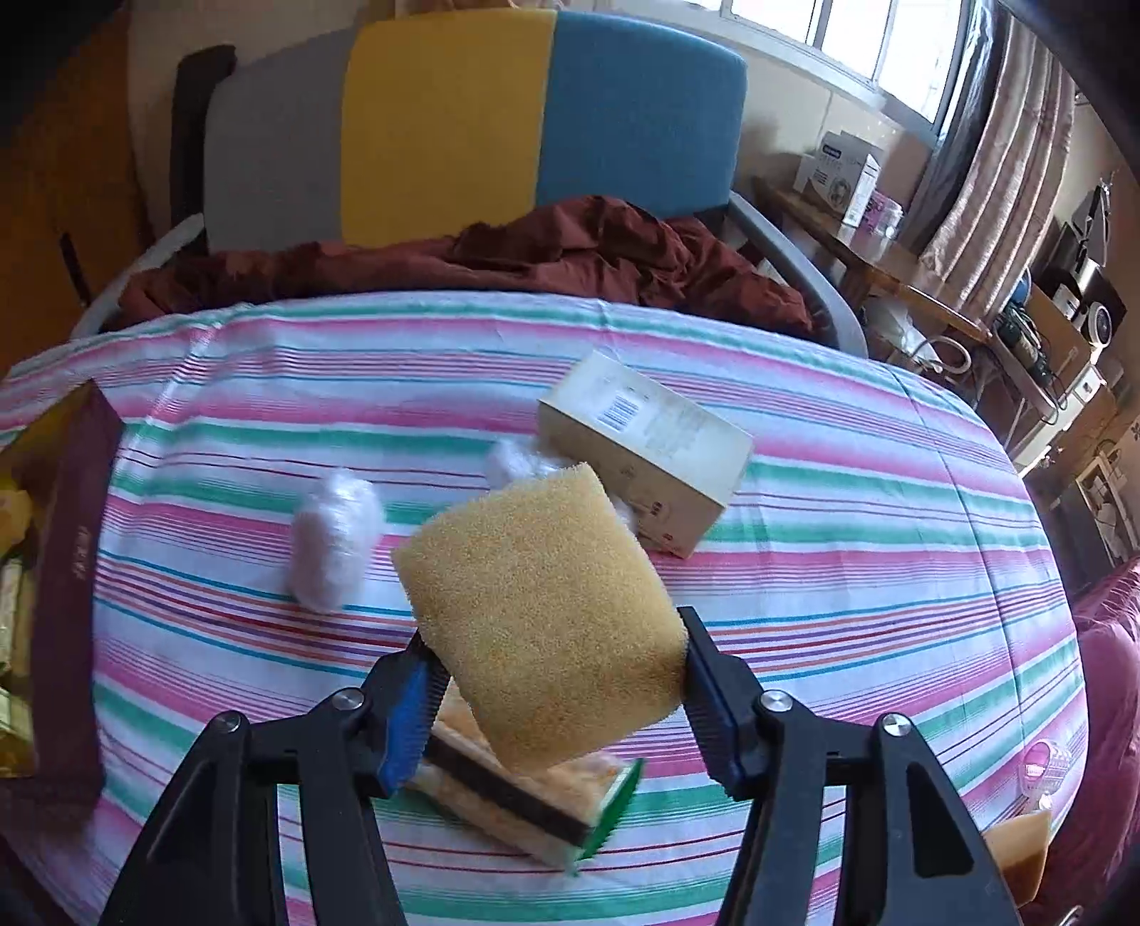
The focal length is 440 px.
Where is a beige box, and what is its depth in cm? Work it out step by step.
Position in the image: (655, 448)
Endpoints: (542, 397), (728, 504)
Apparent span = sqrt((728 - 542)**2 + (504 - 397)**2) = 215 px
True span ~ 9.5 cm
Depth = focal length * true span / apparent span = 440 * 9.5 / 215 = 19.4 cm
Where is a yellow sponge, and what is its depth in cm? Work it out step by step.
Position in the image: (552, 618)
Endpoints: (447, 668), (652, 565)
Apparent span = sqrt((652 - 447)**2 + (668 - 565)**2) = 229 px
True span ~ 5.2 cm
Depth = focal length * true span / apparent span = 440 * 5.2 / 229 = 10.0 cm
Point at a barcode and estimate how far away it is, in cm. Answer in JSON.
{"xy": [619, 413], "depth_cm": 19.8}
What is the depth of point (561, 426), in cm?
19.9
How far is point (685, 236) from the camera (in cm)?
49.2
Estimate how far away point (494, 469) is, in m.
0.193
